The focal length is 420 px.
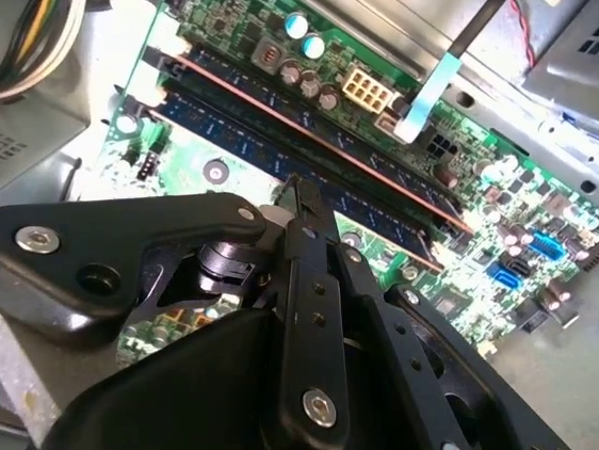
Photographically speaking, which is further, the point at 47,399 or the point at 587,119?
the point at 587,119

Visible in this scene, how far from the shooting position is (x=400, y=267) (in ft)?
0.74

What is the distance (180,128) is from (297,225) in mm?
63

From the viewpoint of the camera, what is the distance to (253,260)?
10.9 cm

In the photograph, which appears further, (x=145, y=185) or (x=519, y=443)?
(x=145, y=185)

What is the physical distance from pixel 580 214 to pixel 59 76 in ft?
0.82

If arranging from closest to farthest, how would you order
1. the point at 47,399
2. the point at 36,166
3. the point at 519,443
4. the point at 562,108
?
the point at 47,399 < the point at 519,443 < the point at 36,166 < the point at 562,108

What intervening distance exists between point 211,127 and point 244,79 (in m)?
0.02

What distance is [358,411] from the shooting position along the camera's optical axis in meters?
0.07

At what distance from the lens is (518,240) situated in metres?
0.21

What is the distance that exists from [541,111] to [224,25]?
0.499ft

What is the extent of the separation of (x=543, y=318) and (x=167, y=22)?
9.39 inches

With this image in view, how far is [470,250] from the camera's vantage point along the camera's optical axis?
0.726 feet

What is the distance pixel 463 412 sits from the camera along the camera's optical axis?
95 mm

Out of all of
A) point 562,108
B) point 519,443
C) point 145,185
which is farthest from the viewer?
point 145,185

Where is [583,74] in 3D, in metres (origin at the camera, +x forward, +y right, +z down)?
(0.160, 0.107, -0.057)

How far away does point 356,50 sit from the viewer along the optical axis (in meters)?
0.17

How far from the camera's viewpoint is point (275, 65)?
6.50 inches

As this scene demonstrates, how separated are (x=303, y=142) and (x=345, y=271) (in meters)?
0.09

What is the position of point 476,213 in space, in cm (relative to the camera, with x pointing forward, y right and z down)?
(21.1, 8.8, -0.6)

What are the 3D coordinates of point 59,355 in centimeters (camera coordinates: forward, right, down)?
(6.3, -3.7, 2.0)

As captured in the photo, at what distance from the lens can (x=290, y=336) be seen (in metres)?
0.07

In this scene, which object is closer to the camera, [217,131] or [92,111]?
[217,131]
